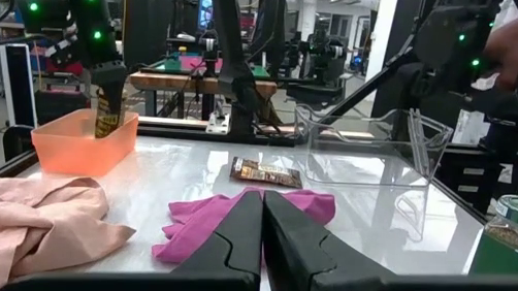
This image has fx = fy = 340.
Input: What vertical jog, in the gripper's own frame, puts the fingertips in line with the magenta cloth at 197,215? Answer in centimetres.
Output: down by 14.8
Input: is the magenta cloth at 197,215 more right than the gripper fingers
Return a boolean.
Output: False
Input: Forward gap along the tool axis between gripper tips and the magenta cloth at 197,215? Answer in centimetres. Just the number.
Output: 24.3
